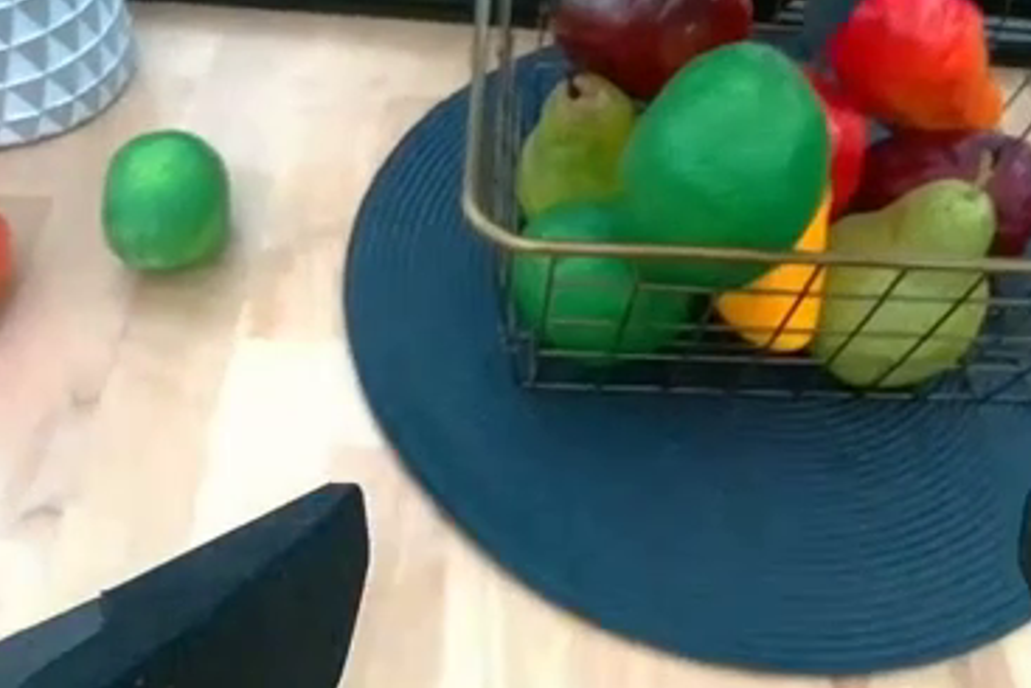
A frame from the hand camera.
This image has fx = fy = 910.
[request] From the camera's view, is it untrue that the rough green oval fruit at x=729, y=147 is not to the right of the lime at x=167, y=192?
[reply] Yes
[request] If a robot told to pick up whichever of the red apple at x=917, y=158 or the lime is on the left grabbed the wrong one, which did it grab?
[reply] The red apple
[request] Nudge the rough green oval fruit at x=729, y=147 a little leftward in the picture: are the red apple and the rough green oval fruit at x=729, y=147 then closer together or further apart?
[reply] Further apart
